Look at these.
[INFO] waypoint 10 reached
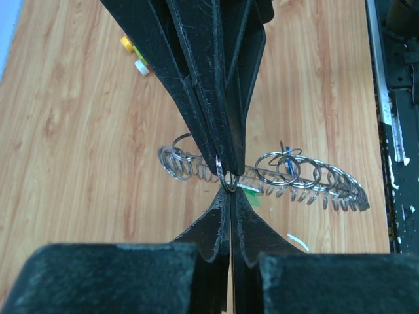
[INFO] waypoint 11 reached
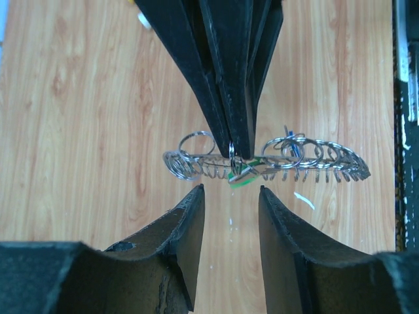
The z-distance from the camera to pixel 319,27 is 39 centimeters.
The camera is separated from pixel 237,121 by 12 centimeters.
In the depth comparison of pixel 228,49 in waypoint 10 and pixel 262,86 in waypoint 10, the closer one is pixel 228,49 in waypoint 10.
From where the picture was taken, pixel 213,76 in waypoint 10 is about 11 centimeters away.
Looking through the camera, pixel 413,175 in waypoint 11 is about 33 centimeters away.
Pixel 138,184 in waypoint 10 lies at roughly 46 centimeters from the camera.
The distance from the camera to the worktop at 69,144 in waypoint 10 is 52 centimeters.
